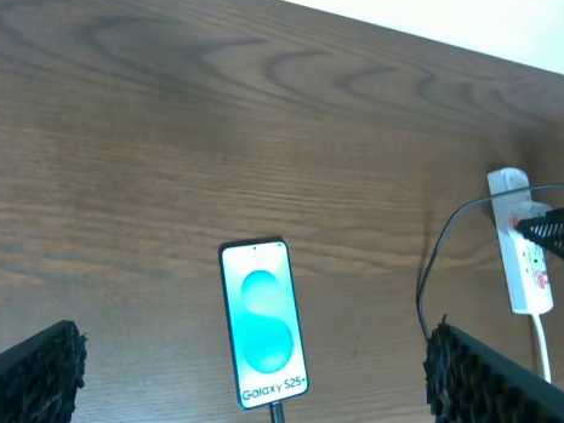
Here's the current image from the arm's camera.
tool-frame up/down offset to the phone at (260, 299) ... 19 cm down
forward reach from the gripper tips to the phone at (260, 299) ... 25 cm
